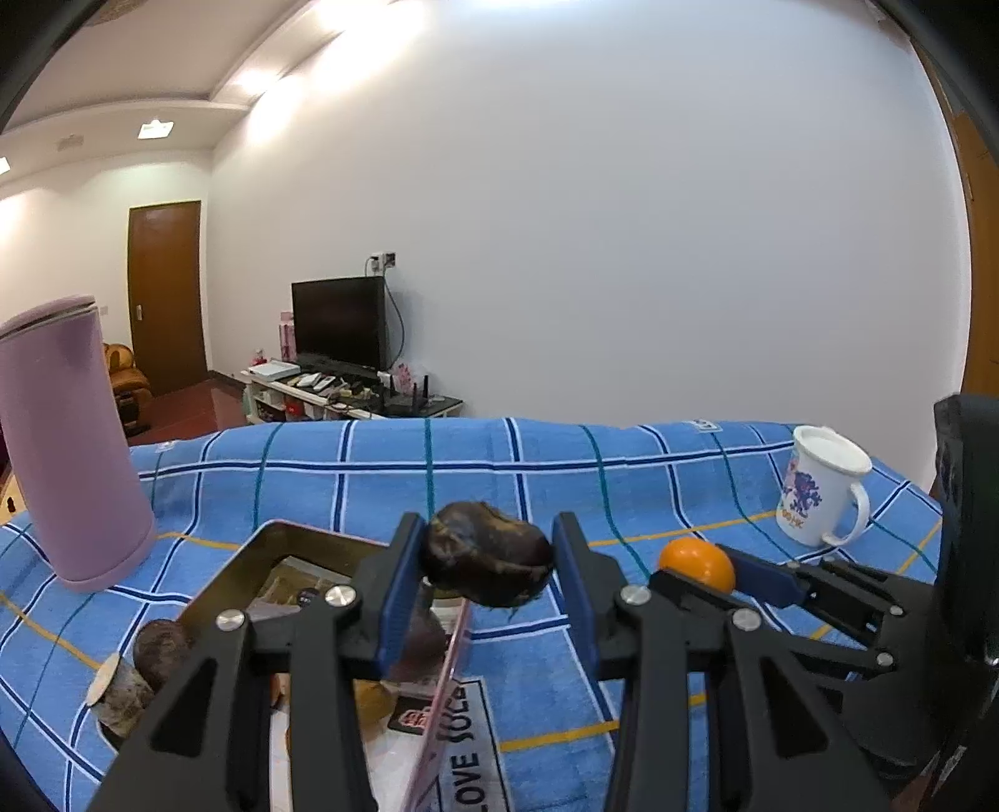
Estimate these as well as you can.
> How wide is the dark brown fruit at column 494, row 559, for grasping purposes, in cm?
Approximately 3.8 cm
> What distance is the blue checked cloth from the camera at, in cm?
Approximately 33.9 cm
